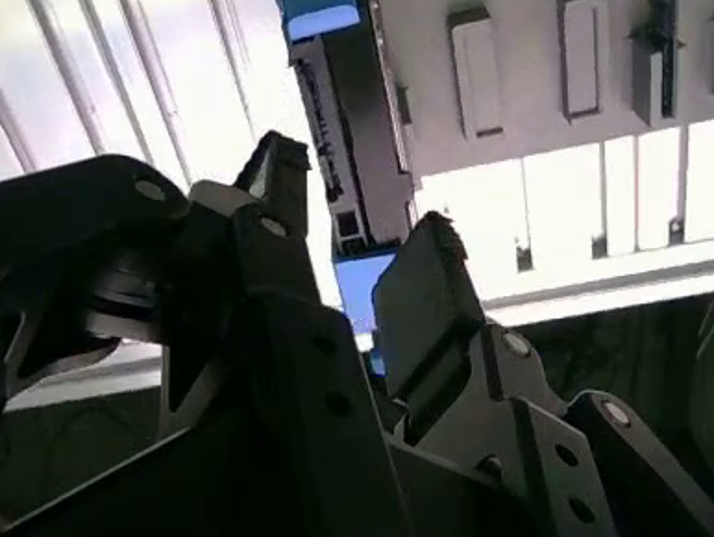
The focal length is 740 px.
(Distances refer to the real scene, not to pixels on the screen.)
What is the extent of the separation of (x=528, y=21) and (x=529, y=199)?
95 millimetres

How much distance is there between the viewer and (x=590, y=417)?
0.12 metres

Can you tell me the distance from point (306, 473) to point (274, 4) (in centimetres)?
28.5

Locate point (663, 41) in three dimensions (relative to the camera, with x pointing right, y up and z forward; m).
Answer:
(0.128, 0.095, 0.313)

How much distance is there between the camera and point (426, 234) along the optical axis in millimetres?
154

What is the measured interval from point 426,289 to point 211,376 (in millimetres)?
58

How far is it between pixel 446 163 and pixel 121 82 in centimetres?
16.1

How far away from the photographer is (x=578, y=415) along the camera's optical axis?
4.81 inches

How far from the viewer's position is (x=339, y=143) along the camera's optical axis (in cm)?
19.2

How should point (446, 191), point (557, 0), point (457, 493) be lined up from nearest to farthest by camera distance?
point (457, 493)
point (557, 0)
point (446, 191)

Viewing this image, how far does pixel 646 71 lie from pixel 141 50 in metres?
0.22

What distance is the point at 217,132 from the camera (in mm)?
356

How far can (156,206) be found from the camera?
10.6 cm

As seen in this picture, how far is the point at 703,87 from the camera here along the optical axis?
34.3 centimetres

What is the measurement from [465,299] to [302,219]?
3.4cm

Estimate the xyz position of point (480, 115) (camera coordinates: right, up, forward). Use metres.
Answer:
(0.056, 0.070, 0.339)

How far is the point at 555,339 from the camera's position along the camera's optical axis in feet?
5.00

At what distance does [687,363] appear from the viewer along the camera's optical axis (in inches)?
62.40

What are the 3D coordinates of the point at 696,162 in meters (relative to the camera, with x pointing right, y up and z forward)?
(0.168, 0.053, 0.374)

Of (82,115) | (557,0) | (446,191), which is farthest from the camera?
(446,191)

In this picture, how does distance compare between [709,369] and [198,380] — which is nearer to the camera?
[198,380]

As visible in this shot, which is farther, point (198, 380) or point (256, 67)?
point (256, 67)
